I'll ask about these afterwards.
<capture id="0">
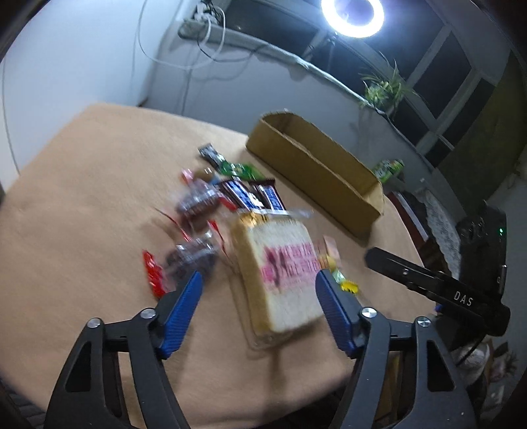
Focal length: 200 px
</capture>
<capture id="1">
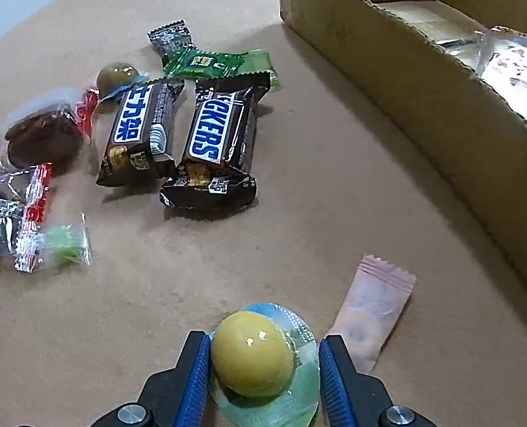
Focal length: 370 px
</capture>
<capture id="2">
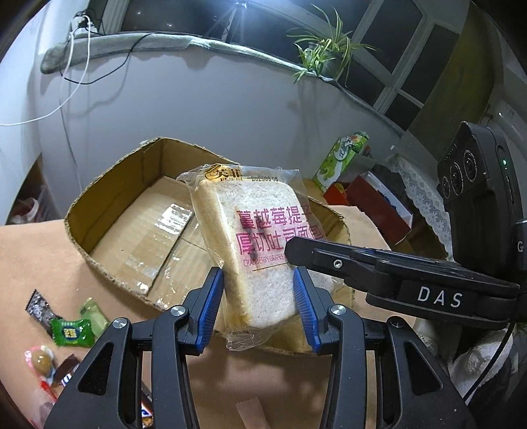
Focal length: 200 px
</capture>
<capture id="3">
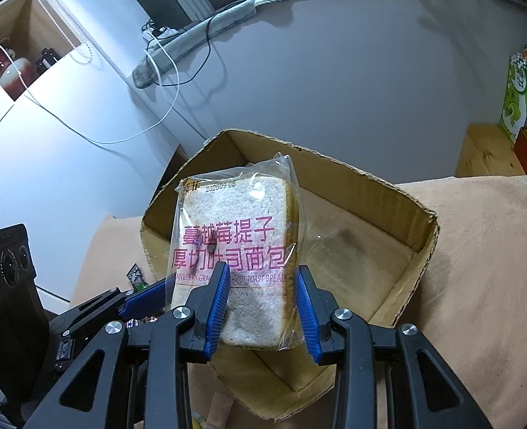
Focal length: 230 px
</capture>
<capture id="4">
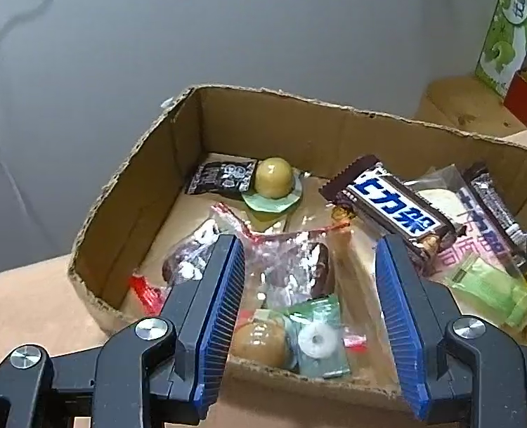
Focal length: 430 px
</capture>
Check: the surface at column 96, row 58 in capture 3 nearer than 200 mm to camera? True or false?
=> false
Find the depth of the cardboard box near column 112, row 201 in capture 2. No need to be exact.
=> 175 mm
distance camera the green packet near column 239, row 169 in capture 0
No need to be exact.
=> 281 mm
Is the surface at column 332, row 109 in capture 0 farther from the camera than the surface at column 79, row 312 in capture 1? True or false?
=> true
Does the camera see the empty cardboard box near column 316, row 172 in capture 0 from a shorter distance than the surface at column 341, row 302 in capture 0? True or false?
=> false
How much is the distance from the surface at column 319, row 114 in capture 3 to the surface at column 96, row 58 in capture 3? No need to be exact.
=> 685 mm
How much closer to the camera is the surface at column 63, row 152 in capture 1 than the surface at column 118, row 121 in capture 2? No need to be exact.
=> 227 mm
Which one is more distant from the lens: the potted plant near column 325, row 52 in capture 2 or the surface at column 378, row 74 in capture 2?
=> the surface at column 378, row 74 in capture 2
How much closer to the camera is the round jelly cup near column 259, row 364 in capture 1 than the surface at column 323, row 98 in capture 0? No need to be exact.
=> 556 mm
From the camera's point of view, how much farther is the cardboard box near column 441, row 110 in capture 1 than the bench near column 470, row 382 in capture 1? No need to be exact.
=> 28 mm
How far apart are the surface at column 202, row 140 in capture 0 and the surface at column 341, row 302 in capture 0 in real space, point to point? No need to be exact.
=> 303 mm
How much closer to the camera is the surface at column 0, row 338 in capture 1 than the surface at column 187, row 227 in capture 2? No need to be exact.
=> 90 mm
